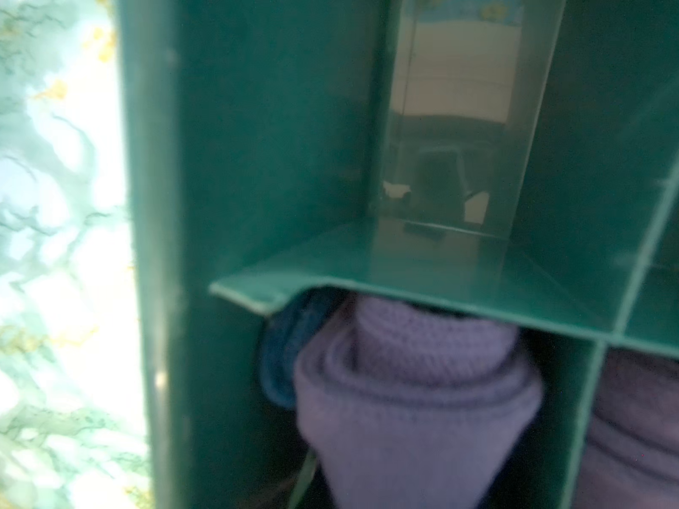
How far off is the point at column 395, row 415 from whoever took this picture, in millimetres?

41

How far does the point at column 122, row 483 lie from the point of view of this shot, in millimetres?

205

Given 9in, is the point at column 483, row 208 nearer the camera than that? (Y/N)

Y

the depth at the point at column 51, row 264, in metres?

0.174

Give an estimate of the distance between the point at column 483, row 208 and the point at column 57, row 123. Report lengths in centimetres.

18.9

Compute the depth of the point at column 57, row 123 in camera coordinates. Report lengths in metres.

0.151

